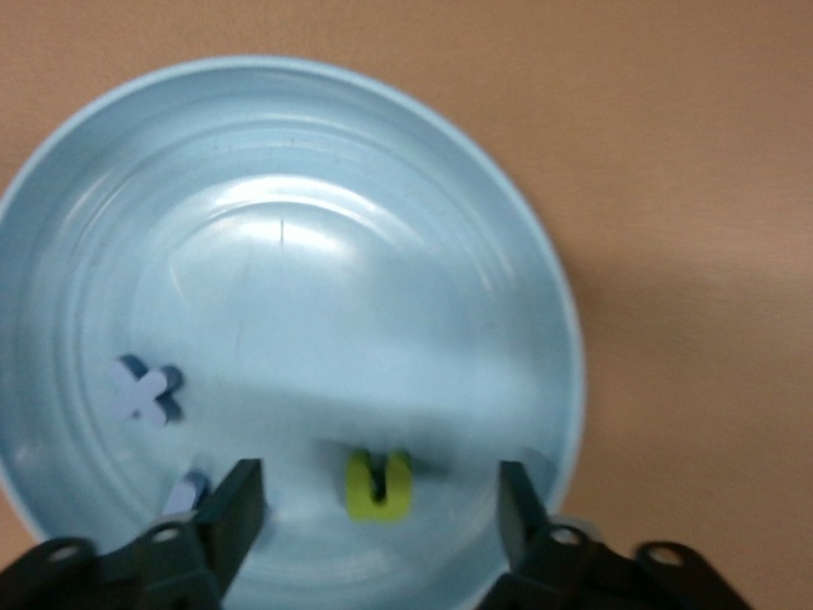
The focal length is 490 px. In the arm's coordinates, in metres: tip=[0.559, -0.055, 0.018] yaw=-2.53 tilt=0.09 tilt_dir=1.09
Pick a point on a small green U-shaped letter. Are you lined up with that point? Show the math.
Small green U-shaped letter: at (365, 507)
Spot straight below the gripper: (382, 485)
Gap right in the image ≈ -0.006 m
Gap up in the image ≈ -0.007 m
Image right, in the arm's axes = (cos(yaw), sin(yaw)) = (cos(-2.53), sin(-2.53)) = (-0.819, -0.574)
Image up, in the arm's axes = (-sin(yaw), cos(yaw)) = (0.574, -0.819)
Move = gap right * image right + gap up * image up = -0.006 * (-0.819, -0.574) + (-0.007) * (0.574, -0.819) = (0.001, 0.009) m
Target = tip + move = (0.559, -0.055) + (0.001, 0.009) = (0.560, -0.046) m
Length of the move = sqrt(0.001^2 + 0.009^2) = 0.009 m
Lined up (within 0.02 m)? 0.009 < 0.02, so yes
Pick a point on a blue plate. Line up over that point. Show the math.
Blue plate: at (272, 228)
Spot straight below the gripper: (382, 485)
Gap right in the image ≈ -0.037 m
Gap up in the image ≈ 0.090 m
Image right, in the arm's axes = (cos(yaw), sin(yaw)) = (cos(-2.53), sin(-2.53)) = (-0.819, -0.574)
Image up, in the arm's axes = (-sin(yaw), cos(yaw)) = (0.574, -0.819)
Move = gap right * image right + gap up * image up = -0.037 * (-0.819, -0.574) + 0.090 * (0.574, -0.819) = (0.082, -0.052) m
Target = tip + move = (0.559, -0.055) + (0.082, -0.052) = (0.641, -0.107) m
Length of the move = sqrt(0.082^2 + (-0.052)^2) = 0.097 m
Lined up already (within 0.02 m)? 0.097 >= 0.02, so no
